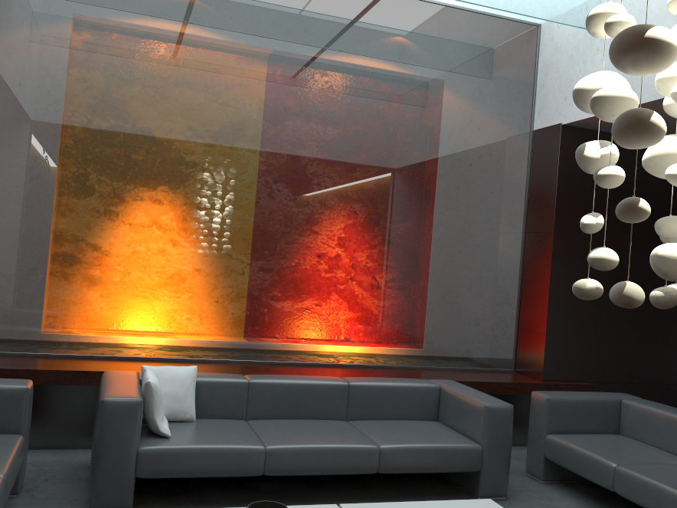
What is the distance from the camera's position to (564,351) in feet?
20.9

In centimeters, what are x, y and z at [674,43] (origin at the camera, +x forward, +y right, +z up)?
(149, 74, 46)

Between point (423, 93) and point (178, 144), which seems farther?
point (423, 93)

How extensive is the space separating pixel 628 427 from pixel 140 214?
13.9 feet

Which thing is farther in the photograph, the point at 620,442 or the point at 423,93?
the point at 423,93

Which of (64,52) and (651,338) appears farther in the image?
(651,338)

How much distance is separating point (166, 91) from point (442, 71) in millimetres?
2592

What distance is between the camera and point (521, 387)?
6125 millimetres

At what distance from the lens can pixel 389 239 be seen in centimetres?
632

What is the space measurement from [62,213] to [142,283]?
0.84m

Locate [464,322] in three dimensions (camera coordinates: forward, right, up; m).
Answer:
(6.58, 1.22, -0.66)

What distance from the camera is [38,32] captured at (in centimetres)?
536

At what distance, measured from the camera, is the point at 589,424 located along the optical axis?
208 inches

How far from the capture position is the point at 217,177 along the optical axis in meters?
5.82

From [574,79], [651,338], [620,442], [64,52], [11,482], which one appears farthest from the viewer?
[651,338]

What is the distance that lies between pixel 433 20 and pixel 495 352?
10.7ft

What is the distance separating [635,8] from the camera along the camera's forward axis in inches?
218

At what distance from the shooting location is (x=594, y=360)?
6.49m

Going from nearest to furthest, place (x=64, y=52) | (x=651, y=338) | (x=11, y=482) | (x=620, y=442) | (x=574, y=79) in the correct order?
(x=11, y=482)
(x=620, y=442)
(x=64, y=52)
(x=574, y=79)
(x=651, y=338)

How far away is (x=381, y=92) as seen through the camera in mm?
6276

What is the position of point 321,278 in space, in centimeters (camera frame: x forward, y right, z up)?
(612, -16, -22)

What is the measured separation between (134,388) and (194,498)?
0.79 m

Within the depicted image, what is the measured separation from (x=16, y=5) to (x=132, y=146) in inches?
54.5
